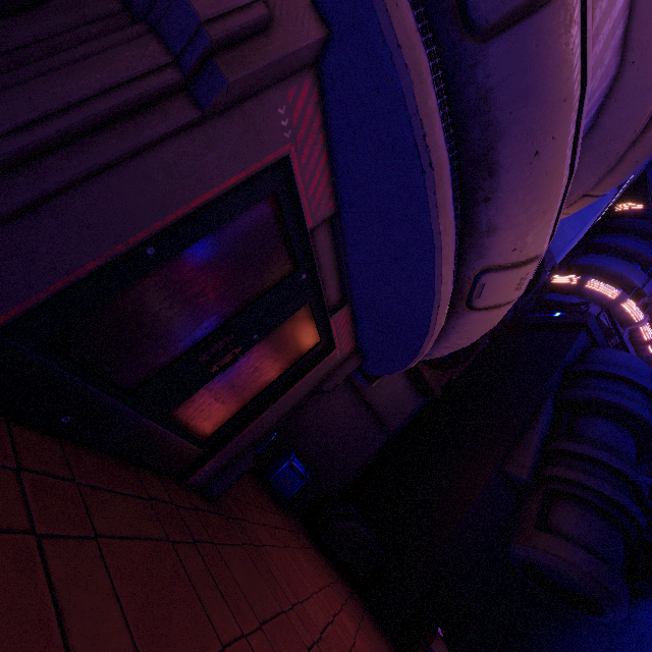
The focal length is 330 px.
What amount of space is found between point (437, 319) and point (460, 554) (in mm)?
9976

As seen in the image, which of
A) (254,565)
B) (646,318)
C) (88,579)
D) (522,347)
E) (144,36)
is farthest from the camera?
(646,318)

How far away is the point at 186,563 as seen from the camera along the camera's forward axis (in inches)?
108

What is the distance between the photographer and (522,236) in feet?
8.80

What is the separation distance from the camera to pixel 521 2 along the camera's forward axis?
178 cm

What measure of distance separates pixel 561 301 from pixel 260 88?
27.2 metres

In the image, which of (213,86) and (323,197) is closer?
(213,86)

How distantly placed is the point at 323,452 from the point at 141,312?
9515mm

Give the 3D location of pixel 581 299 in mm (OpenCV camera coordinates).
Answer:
(17968, -1901, 22953)

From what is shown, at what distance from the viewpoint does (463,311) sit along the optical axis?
3.47m

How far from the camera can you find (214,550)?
339 cm

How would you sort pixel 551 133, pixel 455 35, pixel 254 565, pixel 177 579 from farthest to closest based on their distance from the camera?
pixel 254 565 > pixel 177 579 > pixel 551 133 > pixel 455 35

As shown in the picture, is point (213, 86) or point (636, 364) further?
point (636, 364)

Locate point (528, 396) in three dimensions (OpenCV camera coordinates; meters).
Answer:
(7.50, 2.62, 12.09)

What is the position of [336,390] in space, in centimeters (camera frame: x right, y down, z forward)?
(36, 219, 1102)

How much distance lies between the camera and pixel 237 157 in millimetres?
2162

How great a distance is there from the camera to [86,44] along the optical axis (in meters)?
1.54

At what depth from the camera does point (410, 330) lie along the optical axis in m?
3.51

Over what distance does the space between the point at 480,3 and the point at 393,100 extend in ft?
2.15

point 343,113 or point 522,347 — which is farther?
point 522,347

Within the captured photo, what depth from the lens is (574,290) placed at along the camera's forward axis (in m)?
23.5

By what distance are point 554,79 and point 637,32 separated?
3.97 metres

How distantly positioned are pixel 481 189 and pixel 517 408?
39.0 ft
